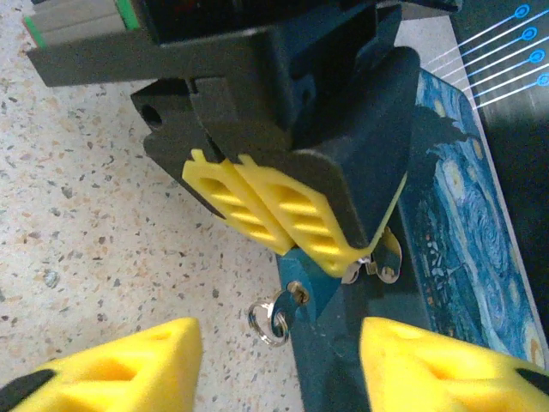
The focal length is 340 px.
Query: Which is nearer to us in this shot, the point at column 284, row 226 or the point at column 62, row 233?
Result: the point at column 284, row 226
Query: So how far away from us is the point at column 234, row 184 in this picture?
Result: 0.082 meters
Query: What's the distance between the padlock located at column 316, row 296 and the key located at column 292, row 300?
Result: 0.008 meters
